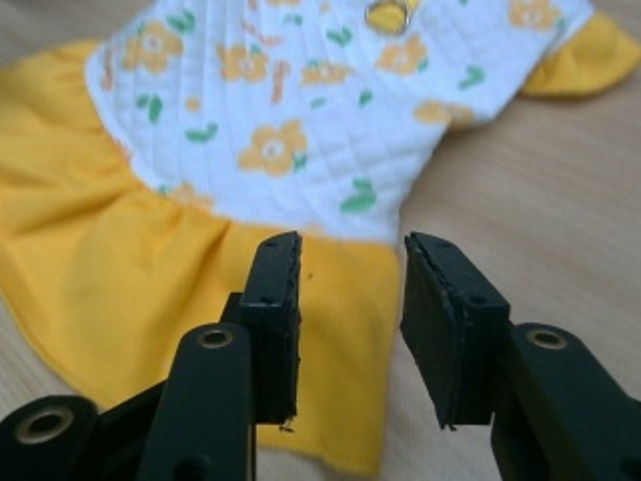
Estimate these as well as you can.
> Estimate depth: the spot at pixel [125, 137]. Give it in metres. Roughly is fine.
0.20 metres
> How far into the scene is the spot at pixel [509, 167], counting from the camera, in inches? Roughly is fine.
7 inches
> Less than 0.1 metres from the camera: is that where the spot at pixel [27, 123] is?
no
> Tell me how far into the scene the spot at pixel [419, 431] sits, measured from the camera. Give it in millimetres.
130 millimetres
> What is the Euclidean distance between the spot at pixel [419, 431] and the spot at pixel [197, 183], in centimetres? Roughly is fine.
12 centimetres
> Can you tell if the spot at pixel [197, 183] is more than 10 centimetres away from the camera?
yes
